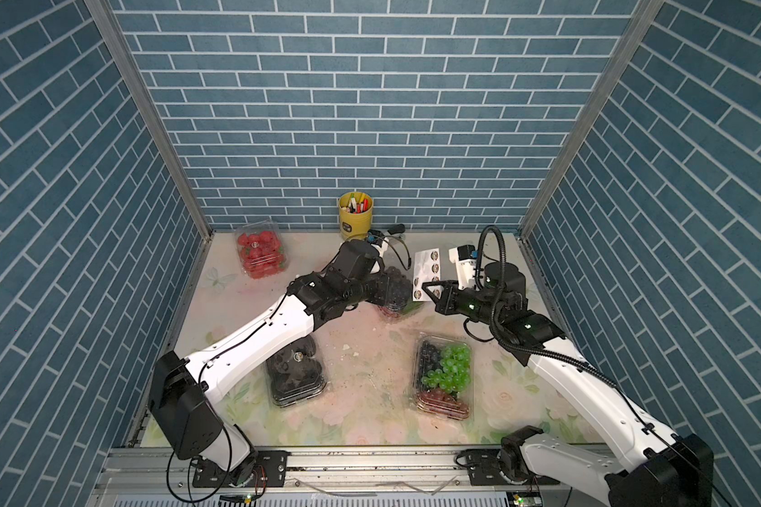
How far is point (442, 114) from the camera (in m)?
0.936
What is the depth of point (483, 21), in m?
0.764
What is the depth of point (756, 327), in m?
0.559
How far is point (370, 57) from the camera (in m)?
0.822
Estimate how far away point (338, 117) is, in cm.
94.2
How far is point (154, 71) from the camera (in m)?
0.844
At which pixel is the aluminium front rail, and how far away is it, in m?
(428, 466), 0.768 m
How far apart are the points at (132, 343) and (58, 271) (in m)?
0.291
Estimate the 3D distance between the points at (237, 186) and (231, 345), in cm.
78.6
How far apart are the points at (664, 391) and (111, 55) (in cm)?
145.2
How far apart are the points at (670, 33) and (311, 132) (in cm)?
84.2
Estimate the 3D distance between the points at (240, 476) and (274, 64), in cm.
93.1
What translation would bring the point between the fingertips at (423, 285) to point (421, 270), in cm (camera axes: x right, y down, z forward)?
-0.4, -3.4, 0.8
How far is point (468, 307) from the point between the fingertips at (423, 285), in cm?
13.5
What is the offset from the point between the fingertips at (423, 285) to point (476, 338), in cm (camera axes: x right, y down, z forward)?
7.8, 9.5, -12.1
